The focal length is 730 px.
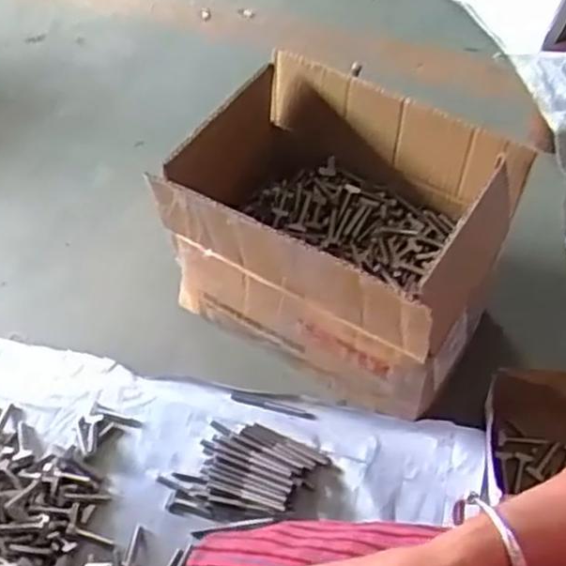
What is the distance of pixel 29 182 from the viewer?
1.115 metres

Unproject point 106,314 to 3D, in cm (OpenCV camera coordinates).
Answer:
(-25.7, 4.6, 106.6)

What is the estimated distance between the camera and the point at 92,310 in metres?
1.065

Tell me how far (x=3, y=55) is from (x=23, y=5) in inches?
6.49

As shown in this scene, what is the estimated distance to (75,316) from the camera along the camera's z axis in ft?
3.479

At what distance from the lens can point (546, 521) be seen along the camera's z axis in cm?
36.4

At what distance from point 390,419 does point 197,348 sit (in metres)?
0.320

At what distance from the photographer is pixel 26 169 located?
1.121 meters

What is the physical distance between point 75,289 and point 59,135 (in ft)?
0.915

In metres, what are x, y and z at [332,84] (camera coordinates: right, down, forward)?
(0.058, -0.230, 0.839)

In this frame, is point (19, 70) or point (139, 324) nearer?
point (139, 324)

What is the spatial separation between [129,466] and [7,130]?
2.028 feet

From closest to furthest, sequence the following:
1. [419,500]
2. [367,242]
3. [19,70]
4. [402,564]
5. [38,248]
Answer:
1. [402,564]
2. [419,500]
3. [367,242]
4. [38,248]
5. [19,70]

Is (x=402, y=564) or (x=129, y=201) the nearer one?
(x=402, y=564)

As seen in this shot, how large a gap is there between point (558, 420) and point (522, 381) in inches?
2.66

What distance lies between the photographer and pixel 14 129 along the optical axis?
1.175 meters

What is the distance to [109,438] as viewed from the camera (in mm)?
881

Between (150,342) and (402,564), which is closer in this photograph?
(402,564)

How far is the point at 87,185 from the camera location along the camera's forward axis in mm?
1133

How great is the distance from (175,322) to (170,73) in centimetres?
48.7

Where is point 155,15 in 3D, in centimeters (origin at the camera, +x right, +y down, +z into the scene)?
(-25.6, -53.6, 145.8)

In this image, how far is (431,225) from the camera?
0.903 m

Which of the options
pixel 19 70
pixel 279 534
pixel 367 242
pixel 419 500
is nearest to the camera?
pixel 279 534
